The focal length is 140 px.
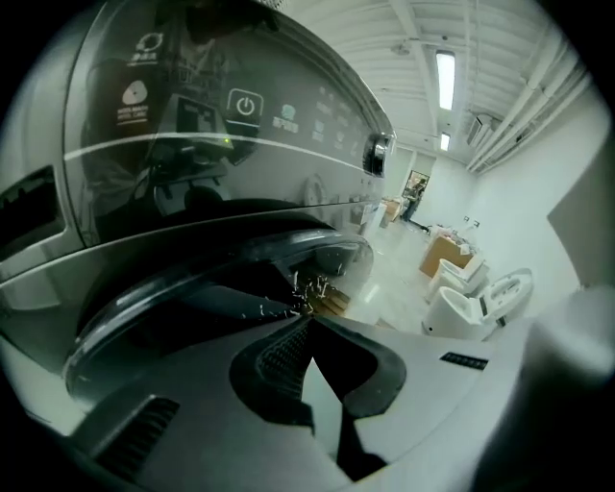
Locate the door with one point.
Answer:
[210,279]

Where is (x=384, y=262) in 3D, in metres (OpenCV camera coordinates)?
(1.148, 0.265, 2.022)

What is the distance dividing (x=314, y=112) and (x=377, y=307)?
1.541 m

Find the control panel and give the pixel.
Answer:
(240, 105)

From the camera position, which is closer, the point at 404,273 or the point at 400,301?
the point at 400,301

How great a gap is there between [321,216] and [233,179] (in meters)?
0.093

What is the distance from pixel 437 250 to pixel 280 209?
255.1 centimetres

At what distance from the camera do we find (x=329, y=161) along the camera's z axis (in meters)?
0.113

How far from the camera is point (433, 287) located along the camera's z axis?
1379mm

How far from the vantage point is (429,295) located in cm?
141.0

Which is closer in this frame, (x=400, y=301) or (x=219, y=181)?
(x=219, y=181)

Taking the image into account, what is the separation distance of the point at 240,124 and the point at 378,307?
1580mm

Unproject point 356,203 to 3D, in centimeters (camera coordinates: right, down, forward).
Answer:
(6.5, -5.8, 18.8)

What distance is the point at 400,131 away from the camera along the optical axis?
9.784ft

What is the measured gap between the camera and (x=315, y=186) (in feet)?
0.387

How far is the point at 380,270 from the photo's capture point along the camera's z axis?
183.0cm

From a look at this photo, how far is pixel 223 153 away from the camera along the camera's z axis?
5.9 cm

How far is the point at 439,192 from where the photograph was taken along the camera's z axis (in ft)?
10.569

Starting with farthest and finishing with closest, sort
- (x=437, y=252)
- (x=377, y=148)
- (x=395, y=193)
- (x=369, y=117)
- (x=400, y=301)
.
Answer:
(x=395, y=193)
(x=437, y=252)
(x=400, y=301)
(x=377, y=148)
(x=369, y=117)
